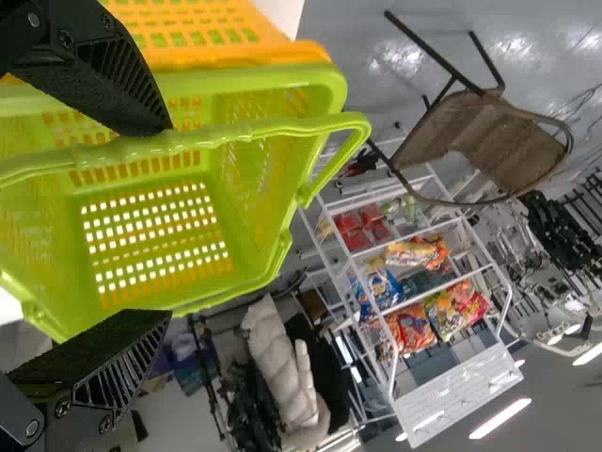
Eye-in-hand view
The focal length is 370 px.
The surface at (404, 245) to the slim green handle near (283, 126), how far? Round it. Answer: Best guess: 163 centimeters.
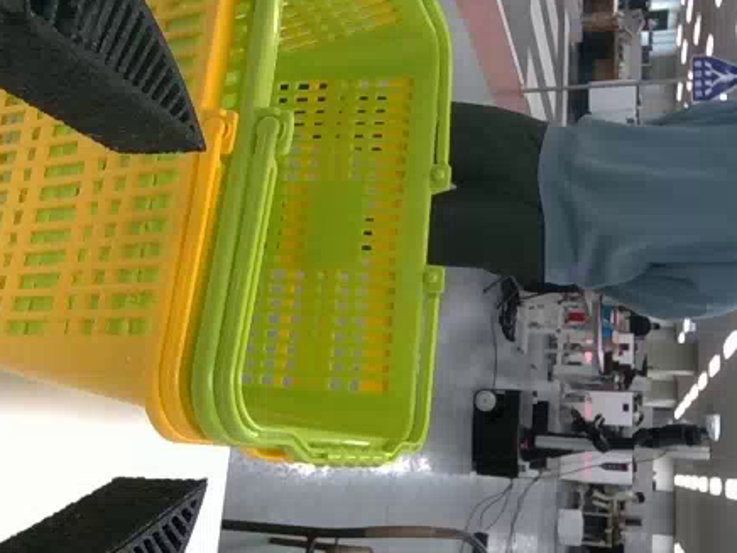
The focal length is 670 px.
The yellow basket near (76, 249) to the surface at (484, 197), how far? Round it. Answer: Best guess: 134 centimeters.
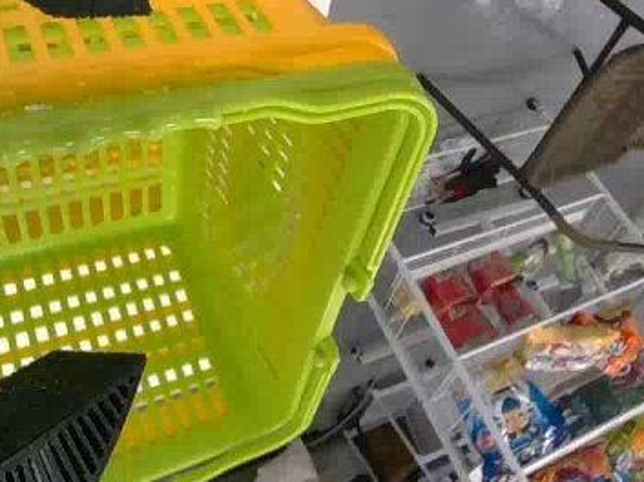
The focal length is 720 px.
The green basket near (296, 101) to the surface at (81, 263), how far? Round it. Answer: Best guess: 36 centimeters.
